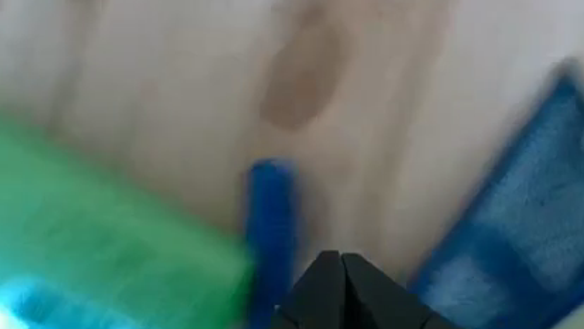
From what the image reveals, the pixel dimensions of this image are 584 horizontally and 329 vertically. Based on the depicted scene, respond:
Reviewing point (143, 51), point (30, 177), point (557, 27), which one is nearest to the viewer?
point (30, 177)

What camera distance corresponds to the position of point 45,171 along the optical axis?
0.084m

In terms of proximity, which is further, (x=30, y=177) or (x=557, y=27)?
(x=557, y=27)

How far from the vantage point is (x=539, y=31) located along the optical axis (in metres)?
0.125

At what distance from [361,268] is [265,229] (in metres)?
0.026

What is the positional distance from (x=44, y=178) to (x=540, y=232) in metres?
0.120

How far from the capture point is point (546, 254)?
4.77 inches

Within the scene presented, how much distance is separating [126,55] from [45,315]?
0.056 m

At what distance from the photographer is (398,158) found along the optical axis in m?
0.121

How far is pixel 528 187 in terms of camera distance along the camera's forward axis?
120 mm

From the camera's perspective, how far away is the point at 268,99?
0.111 m

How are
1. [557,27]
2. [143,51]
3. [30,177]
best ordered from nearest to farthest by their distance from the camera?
[30,177] < [143,51] < [557,27]

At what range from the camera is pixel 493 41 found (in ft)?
0.401

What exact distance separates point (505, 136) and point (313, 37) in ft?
0.199

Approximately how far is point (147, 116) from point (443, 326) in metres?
0.077

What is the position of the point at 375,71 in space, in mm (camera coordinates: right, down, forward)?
(21, -23, 116)

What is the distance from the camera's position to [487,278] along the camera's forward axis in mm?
117

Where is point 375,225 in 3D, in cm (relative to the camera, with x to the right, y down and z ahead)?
(2.3, 1.6, 12.2)

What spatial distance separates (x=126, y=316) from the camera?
8.7cm

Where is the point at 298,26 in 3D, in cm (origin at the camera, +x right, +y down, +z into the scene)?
(0.2, -3.2, 11.1)

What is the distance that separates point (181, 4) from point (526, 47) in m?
0.090

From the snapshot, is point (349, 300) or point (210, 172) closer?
point (349, 300)
